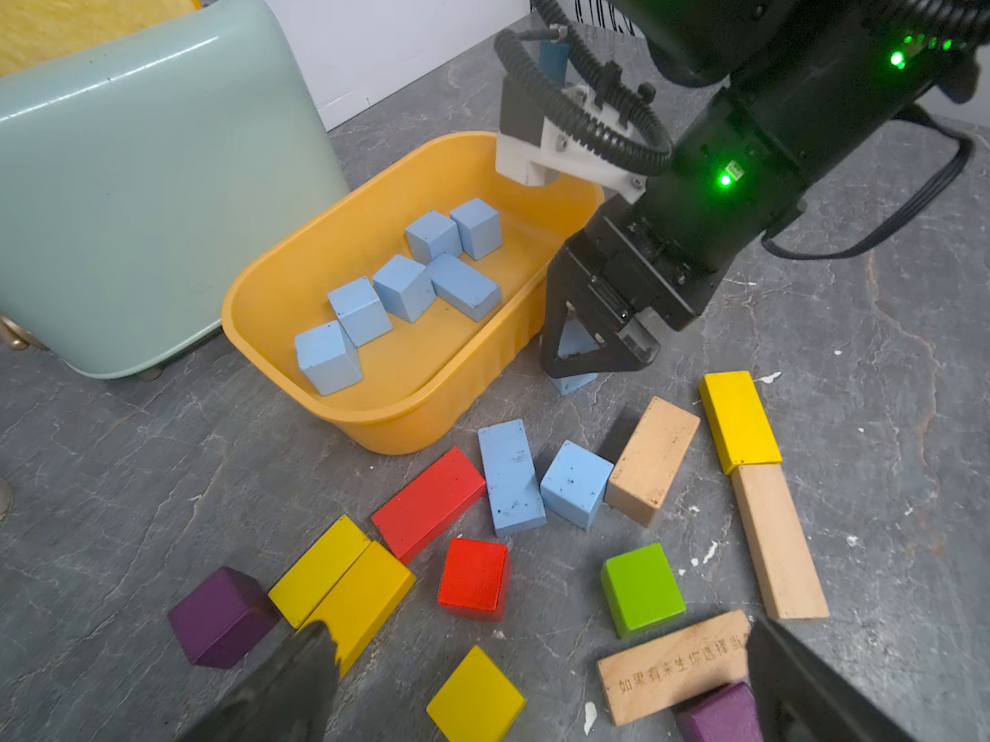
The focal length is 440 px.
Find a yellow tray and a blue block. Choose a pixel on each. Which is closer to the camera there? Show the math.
Yellow tray: pixel (339, 242), depth ≈ 32.4 cm
Blue block: pixel (501, 440), depth ≈ 26.7 cm
Depths: 26.7 < 32.4
Closer: blue block
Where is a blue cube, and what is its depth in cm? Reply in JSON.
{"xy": [326, 350], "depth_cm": 28.7}
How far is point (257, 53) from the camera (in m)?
0.268
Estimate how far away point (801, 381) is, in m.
0.299
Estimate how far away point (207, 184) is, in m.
0.276
